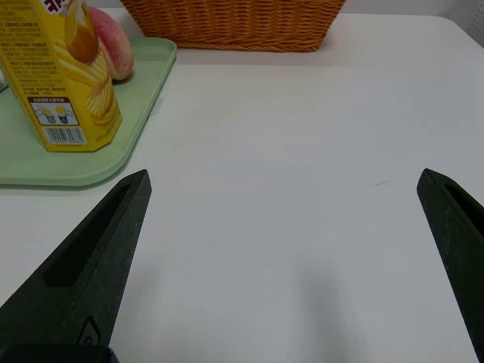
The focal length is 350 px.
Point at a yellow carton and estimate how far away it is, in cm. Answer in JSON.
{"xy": [38, 33], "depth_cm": 21.6}
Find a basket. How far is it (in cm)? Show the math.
Position in the image: (218, 25)
Edge pixels: (139, 25), (329, 25)
Apparent size = 329 - 139 = 190 px
Actual size: about 23.2 cm
Depth = focal length * actual size / apparent size = 350 * 23.2 / 190 = 42.7 cm
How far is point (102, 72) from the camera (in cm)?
27.2
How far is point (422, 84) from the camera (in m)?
0.40
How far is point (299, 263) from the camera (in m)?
0.21
